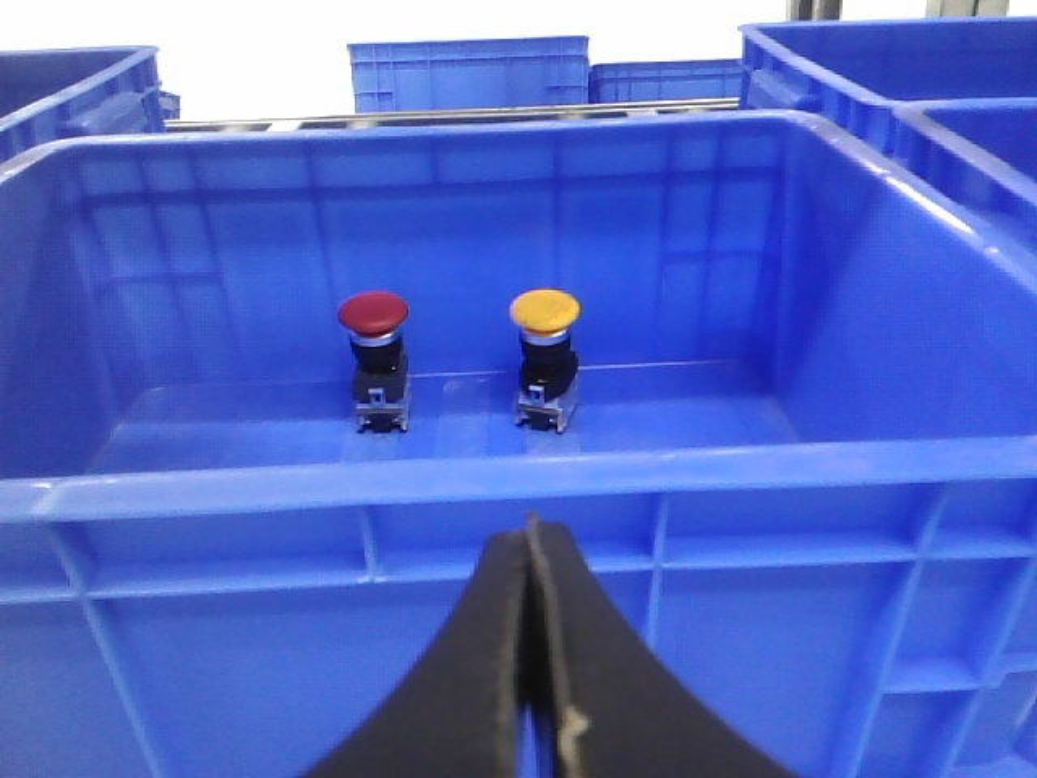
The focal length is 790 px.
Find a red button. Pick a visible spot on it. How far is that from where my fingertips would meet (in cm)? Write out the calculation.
Where the fingertips would meet: pixel (529, 588), depth ≈ 11.7 cm
Red button: pixel (375, 313), depth ≈ 42.4 cm
Forward = object depth − fingertip depth = 42.4 − 11.7 = 30.7 cm
Right of the fingertips ≈ -8.1 cm
Down from the fingertips ≈ -6.3 cm
Straight-line distance = √(forward² + right² + down²) = √(30.7² + (-8.1)² + (-6.3)²) = 32.4 cm
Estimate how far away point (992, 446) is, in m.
0.171
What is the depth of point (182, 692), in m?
0.202
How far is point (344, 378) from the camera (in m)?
0.501
